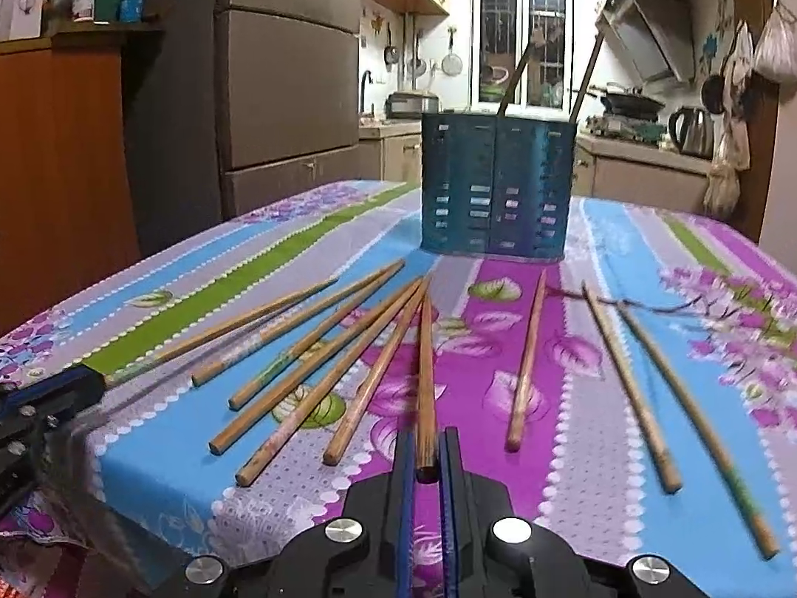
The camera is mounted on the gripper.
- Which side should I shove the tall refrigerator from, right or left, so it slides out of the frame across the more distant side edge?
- left
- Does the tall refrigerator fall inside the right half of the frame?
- no
